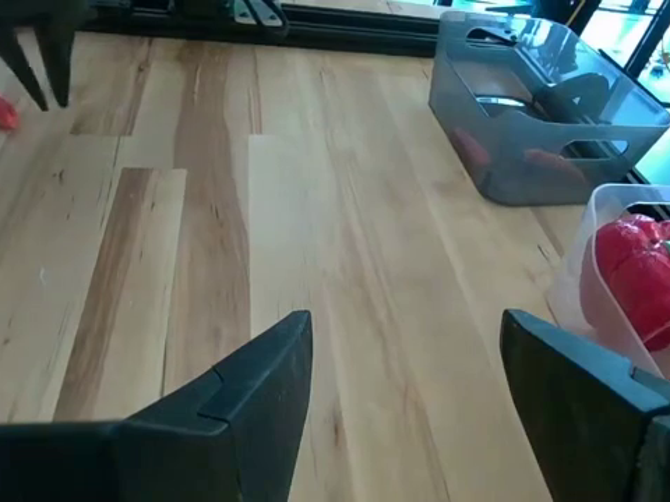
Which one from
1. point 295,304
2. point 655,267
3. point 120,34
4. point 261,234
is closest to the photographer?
point 655,267

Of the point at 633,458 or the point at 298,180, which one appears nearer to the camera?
the point at 633,458

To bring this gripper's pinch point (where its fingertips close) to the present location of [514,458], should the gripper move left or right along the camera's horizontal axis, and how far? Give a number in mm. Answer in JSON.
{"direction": "right", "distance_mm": 71}

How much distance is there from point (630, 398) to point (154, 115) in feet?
1.31

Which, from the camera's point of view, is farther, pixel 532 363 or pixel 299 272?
pixel 299 272

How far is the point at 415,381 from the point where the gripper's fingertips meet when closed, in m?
0.15

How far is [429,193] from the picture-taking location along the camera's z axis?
0.36m

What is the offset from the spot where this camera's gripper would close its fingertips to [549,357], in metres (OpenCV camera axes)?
(0.019, 0.001, -0.028)

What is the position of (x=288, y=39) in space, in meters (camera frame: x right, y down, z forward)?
(-0.050, -0.231, 0.500)

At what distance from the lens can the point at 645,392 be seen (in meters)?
0.06

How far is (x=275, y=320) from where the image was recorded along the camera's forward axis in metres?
0.26

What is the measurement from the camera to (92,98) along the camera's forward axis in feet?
1.28

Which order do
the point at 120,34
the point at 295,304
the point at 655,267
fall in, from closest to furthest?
the point at 655,267, the point at 295,304, the point at 120,34

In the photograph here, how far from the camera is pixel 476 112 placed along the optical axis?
1.164 ft

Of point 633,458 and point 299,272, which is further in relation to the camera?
point 299,272

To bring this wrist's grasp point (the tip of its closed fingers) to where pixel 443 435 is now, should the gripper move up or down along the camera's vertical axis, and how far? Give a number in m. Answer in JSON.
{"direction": "down", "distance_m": 0.075}

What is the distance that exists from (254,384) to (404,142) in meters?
0.36

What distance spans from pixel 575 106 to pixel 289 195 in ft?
1.05

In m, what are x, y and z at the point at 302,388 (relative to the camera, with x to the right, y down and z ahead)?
(-0.006, 0.027, 0.091)

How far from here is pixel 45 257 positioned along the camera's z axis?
27.6cm

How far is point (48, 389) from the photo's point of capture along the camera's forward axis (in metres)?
0.22

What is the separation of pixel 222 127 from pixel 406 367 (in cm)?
25.3

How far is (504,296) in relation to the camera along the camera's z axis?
0.29 m

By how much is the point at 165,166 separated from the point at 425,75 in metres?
0.31

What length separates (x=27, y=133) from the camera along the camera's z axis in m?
0.35

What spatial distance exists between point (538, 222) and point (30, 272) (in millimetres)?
343

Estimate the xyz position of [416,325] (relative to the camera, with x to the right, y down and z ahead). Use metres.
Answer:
(0.049, 0.045, 0.269)
